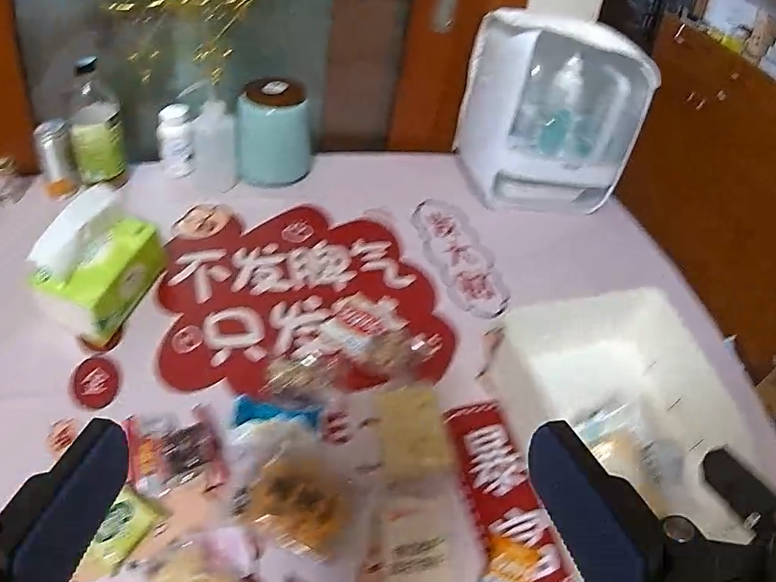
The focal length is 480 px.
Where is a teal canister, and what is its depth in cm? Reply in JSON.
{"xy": [272, 108], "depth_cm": 59.3}
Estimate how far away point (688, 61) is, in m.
1.456
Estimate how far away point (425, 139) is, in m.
0.791
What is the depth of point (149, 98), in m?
0.662
